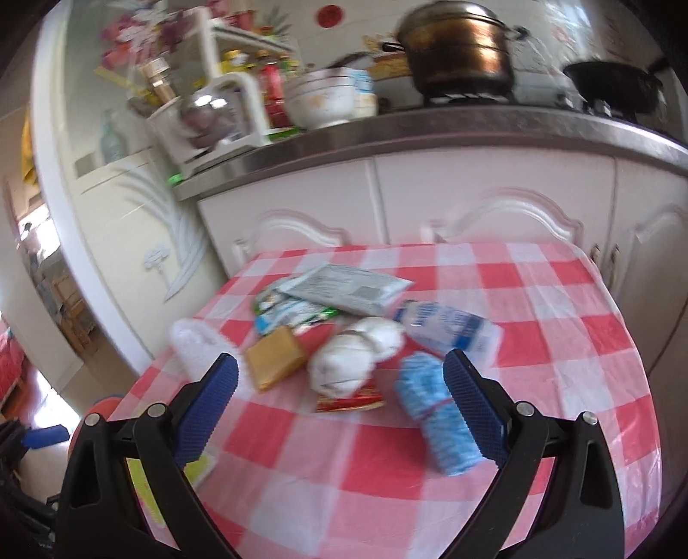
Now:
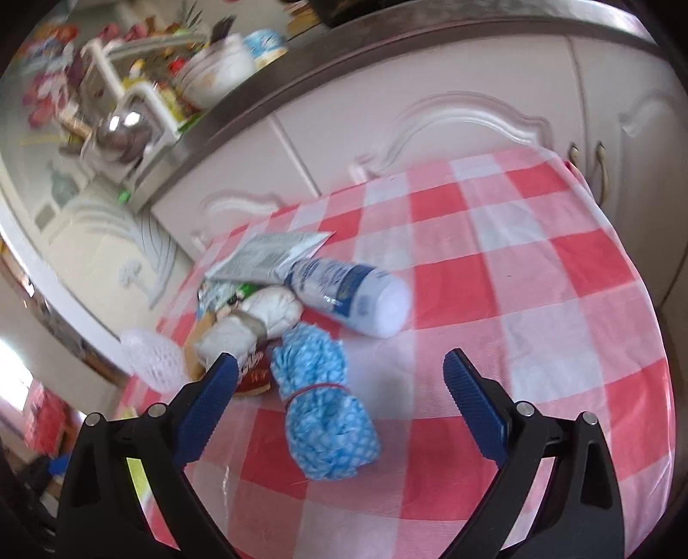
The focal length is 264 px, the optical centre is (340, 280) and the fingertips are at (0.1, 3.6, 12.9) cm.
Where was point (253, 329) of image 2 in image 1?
[371, 351]
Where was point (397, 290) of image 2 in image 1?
[500, 336]
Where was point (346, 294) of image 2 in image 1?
[469, 334]
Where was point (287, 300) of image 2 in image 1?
[398, 331]
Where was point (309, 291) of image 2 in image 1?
[430, 327]
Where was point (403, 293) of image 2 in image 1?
[497, 340]
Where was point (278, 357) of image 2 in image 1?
[413, 378]
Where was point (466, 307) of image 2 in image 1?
[531, 355]
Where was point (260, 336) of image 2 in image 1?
[374, 358]
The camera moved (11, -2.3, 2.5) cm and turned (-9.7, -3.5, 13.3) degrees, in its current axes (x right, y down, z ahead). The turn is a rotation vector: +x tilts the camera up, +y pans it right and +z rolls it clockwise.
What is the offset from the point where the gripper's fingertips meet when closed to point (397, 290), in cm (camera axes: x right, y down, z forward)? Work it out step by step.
In image 1: (500, 336)
Lens distortion: too large to triangulate
Depth by eye ~ 15.1 cm
Right of the camera = (x - centre x) * depth / focal length = (397 - 340) * 15.1 / 264 = 3.3 cm
Down from the camera = (y - centre y) * depth / focal length = (290 - 280) * 15.1 / 264 = 0.6 cm
Offset = (right, down, depth) - fingertips = (3.3, 0.6, 15.1) - (0.1, 3.6, 12.9) = (3.2, -3.0, 2.2) cm
Would the fingertips close on that exact spot? no
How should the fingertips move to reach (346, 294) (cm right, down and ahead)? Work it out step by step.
In image 1: (469, 334)
Lens distortion: too large to triangulate
Depth by eye ~ 15.4 cm
Right of the camera = (x - centre x) * depth / focal length = (346 - 340) * 15.4 / 264 = 0.4 cm
Down from the camera = (y - centre y) * depth / focal length = (294 - 280) * 15.4 / 264 = 0.8 cm
Offset = (right, down, depth) - fingertips = (0.4, 0.8, 15.4) - (0.1, 3.6, 12.9) = (0.3, -2.8, 2.5) cm
Would the fingertips close on that exact spot? no
